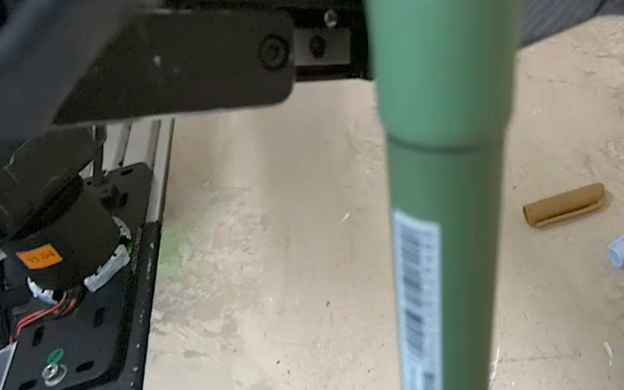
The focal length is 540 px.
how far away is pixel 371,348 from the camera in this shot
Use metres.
0.332 m

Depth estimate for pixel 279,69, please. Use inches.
5.0 in

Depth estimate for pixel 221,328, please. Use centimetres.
38.1 cm

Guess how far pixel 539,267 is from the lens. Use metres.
0.328 m

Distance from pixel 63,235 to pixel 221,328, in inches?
4.6 in

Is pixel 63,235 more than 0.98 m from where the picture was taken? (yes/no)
No

